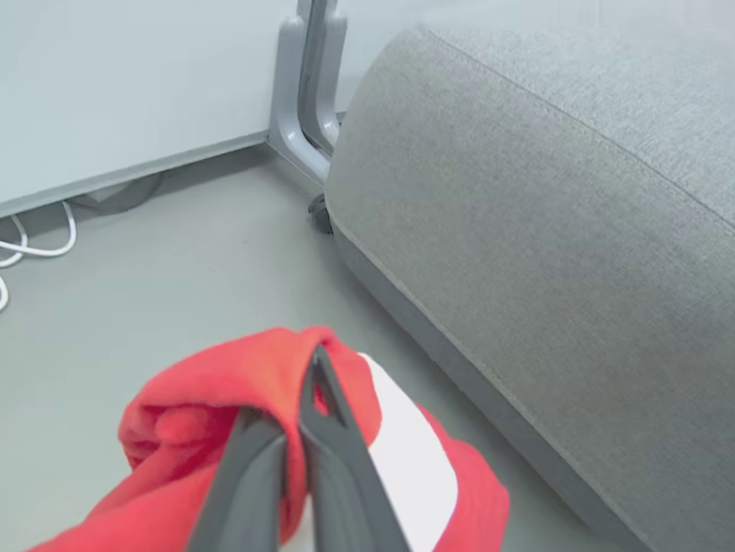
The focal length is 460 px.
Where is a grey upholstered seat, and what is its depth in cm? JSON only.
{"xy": [619, 203], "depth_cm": 30.9}
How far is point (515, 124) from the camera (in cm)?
35.3
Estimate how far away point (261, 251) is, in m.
0.684
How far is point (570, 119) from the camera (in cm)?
33.2
